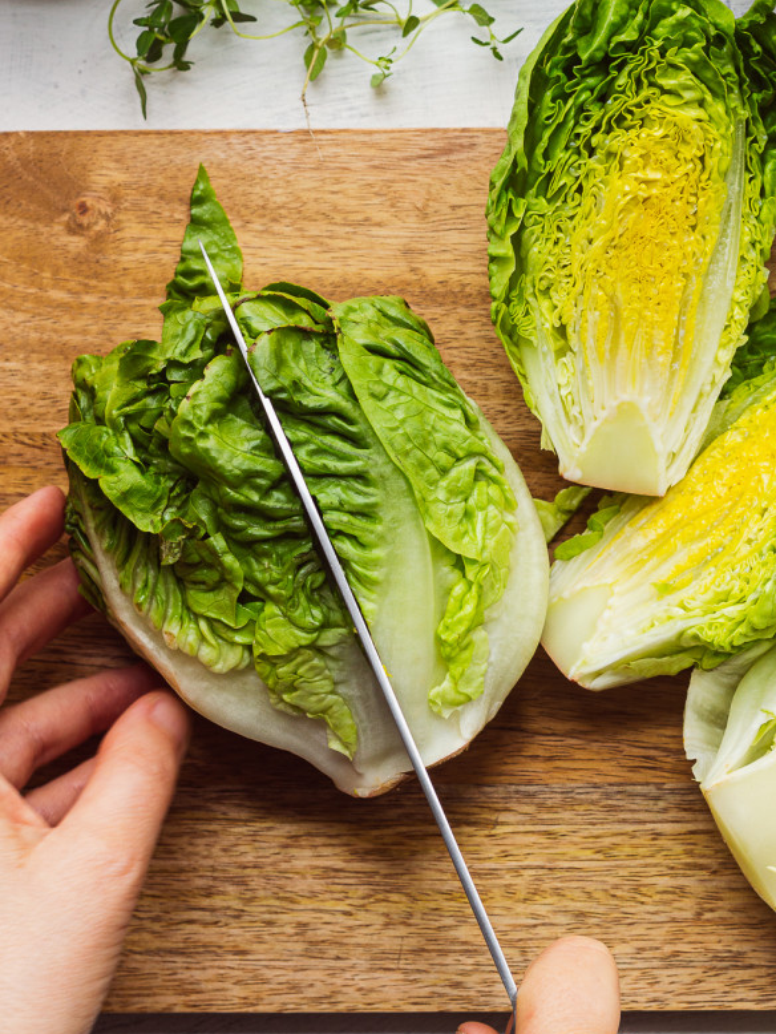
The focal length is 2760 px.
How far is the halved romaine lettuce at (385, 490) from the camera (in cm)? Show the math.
Endpoints: (74, 360), (531, 660)
Actual size ≈ 14.8 cm
Size in the image = √((531 - 74)² + (660 - 360)²) = 547 px
Distance from the camera = focal length × actual size / size in the image = 2760 × 14.8 / 547 = 74.7 cm
